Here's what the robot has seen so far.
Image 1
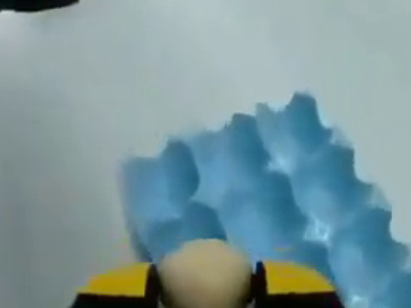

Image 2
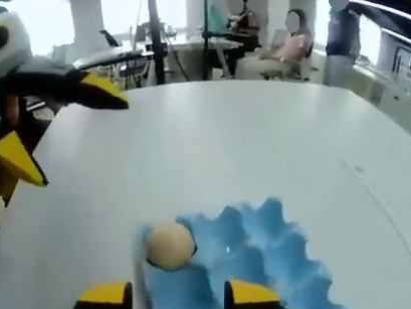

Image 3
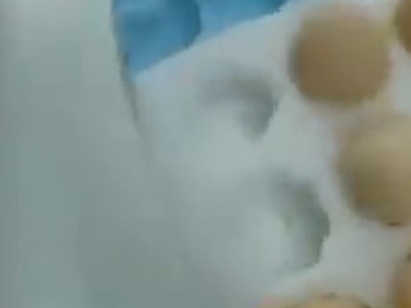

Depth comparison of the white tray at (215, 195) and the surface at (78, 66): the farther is the surface at (78, 66).
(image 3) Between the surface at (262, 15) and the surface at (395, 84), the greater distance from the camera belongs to the surface at (262, 15).
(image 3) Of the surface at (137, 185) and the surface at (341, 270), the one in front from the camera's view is the surface at (341, 270).
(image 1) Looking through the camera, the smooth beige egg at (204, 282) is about 9.7 cm away.
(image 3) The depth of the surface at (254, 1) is 16.0 cm.
